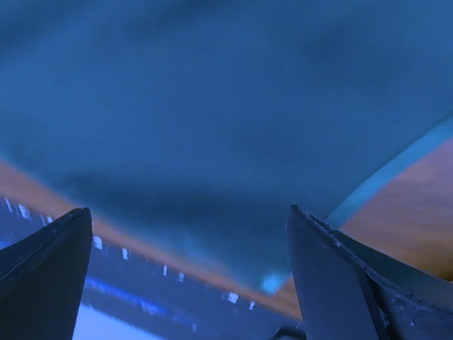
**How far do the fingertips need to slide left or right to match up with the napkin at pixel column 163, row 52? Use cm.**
1.2 to the left

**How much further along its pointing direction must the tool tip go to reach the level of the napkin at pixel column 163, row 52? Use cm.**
8.9

